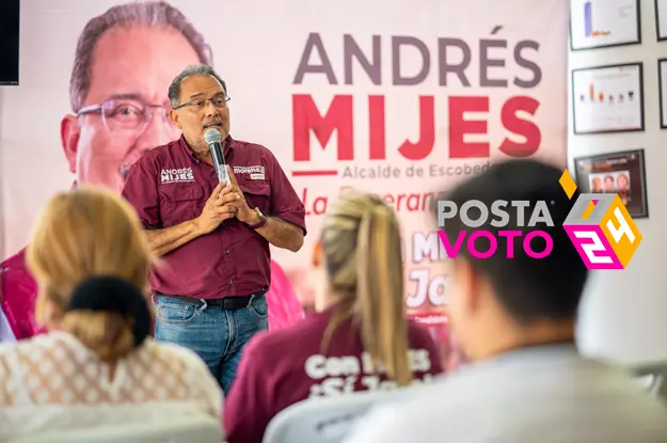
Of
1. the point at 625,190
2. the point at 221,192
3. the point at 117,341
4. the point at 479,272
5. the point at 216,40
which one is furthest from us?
the point at 625,190

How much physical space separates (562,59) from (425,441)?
21.6ft

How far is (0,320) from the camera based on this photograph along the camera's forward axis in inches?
254

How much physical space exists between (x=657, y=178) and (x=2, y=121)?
3.88m

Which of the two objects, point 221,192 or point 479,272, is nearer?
point 479,272

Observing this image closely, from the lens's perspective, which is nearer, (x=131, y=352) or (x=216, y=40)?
(x=131, y=352)

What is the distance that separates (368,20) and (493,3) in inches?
31.6

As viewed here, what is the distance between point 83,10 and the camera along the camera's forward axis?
663 cm

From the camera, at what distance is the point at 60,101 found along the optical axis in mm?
6591

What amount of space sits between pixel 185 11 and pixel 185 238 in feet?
4.22

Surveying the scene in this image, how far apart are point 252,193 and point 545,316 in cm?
414

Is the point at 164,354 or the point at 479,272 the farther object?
the point at 164,354

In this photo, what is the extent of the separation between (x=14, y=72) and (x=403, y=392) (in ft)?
12.2

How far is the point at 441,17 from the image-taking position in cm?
787

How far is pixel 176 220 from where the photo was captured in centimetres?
621

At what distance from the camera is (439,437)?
191 cm

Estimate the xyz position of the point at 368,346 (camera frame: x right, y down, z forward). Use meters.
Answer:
(0.09, 0.31, 3.96)

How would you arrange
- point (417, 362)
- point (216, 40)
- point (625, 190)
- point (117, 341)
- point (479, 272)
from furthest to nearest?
1. point (625, 190)
2. point (216, 40)
3. point (417, 362)
4. point (117, 341)
5. point (479, 272)

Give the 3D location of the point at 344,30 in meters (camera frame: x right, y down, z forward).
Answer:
(0.05, -0.89, 7.51)

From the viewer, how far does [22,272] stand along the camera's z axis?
21.3 ft

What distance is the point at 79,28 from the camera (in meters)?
6.61

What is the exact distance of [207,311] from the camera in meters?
6.09

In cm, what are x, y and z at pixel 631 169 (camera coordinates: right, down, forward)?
(162, -28, 880)
